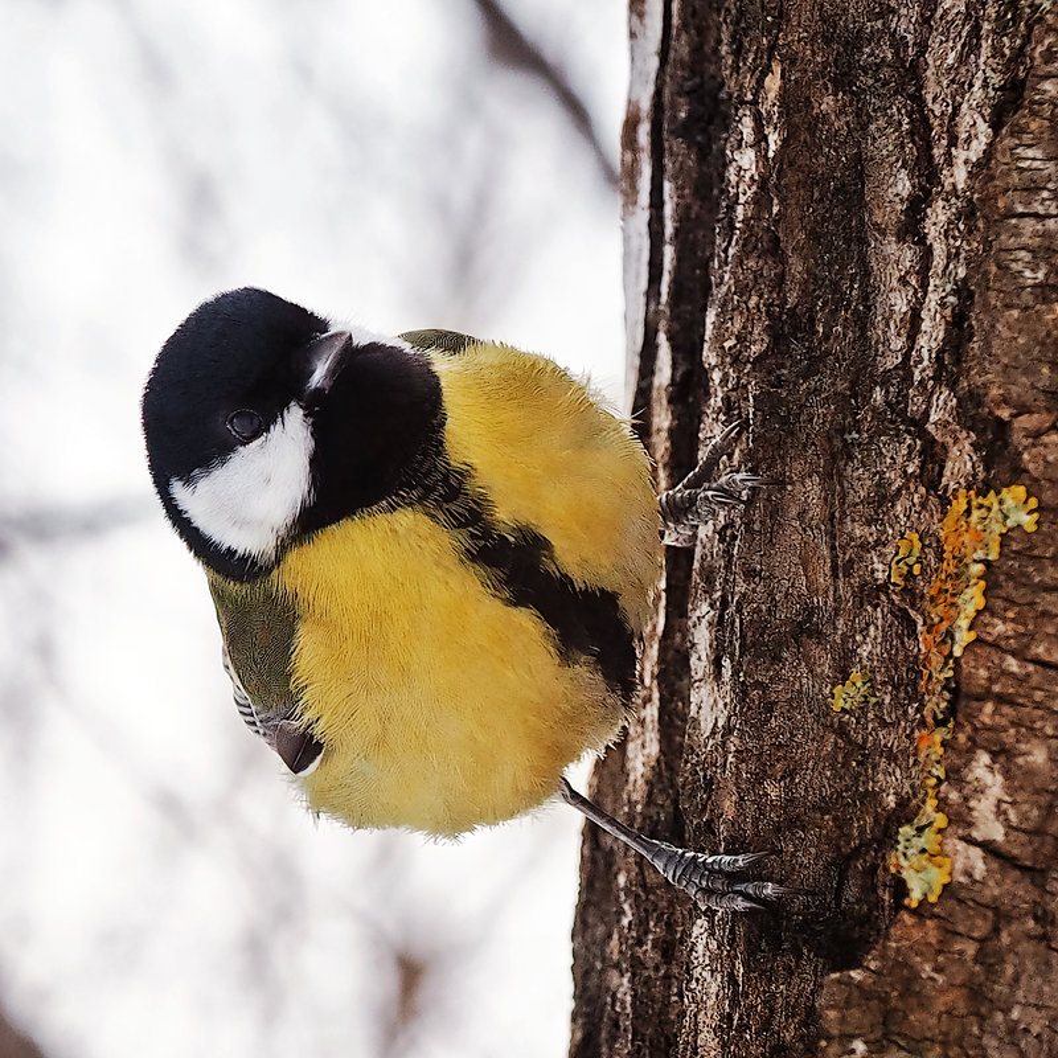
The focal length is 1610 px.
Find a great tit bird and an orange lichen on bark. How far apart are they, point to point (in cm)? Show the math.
Great tit bird: at (418, 564), depth ≈ 18.6 cm
Orange lichen on bark: at (940, 652), depth ≈ 16.5 cm
Offset in the image plane ≈ 5.6 cm
Depth offset = 18.6 - 16.5 = 2.1 cm
Total distance = √(offset in the image plane² + depth offset²) = √(5.6² + 2.1²) = 6.0 cm
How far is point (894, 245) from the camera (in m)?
0.176
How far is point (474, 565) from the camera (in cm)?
18.6
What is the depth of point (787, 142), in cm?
18.8
